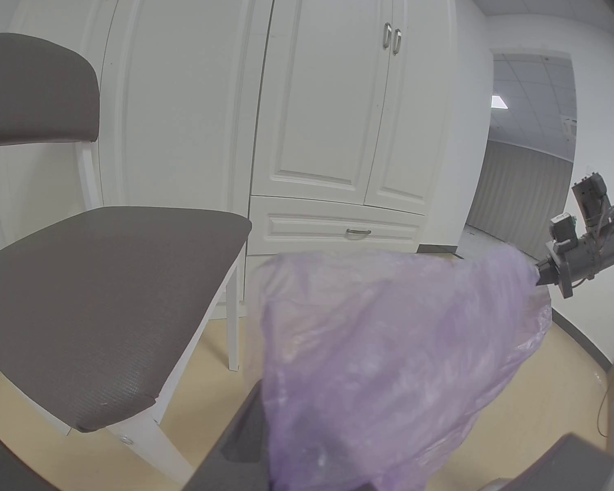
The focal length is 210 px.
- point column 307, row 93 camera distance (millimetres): 524
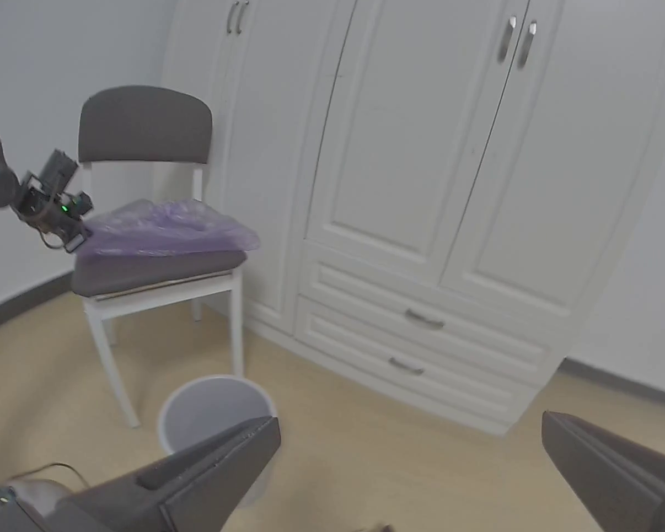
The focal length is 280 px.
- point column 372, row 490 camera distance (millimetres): 592
